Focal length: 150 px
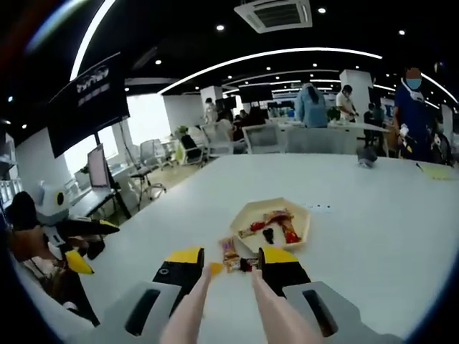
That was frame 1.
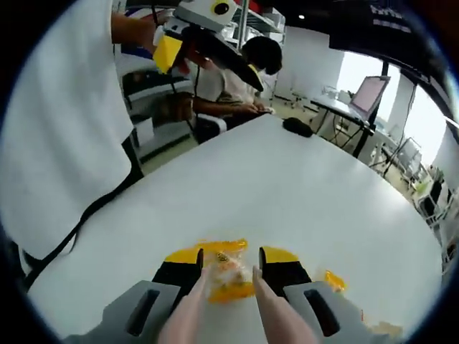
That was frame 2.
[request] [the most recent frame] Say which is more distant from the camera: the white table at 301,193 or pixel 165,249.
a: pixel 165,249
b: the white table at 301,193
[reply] b
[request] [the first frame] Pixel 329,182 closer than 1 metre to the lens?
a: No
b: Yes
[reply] b
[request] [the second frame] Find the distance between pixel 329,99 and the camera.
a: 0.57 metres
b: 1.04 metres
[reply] a
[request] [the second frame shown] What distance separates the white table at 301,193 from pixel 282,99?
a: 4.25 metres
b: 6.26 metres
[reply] a
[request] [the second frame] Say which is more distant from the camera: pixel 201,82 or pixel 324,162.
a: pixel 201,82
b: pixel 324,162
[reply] a
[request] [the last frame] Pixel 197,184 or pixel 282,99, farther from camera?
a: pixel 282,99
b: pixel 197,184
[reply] a
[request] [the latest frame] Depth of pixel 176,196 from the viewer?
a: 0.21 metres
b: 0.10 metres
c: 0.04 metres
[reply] a
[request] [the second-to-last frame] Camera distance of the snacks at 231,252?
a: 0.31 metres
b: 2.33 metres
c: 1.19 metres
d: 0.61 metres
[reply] a
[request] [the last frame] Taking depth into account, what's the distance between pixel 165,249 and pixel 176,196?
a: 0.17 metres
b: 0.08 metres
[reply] b
